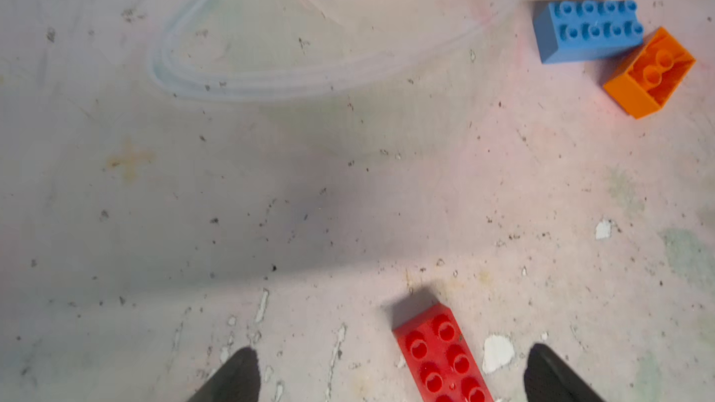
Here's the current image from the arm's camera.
Would the orange plastic brick at (649, 73) have to shift right in the image to move horizontally toward the long red studded plastic brick at (446, 373)?
=> No.
In a horizontally flipped copy of this photo, which side of the orange plastic brick at (649, 73) would the long red studded plastic brick at (446, 373) be on: left or right?
=> Right.
Where should a text box go to avoid covering the loose light-blue studded brick at (587, 30), left or right?
=> Left.
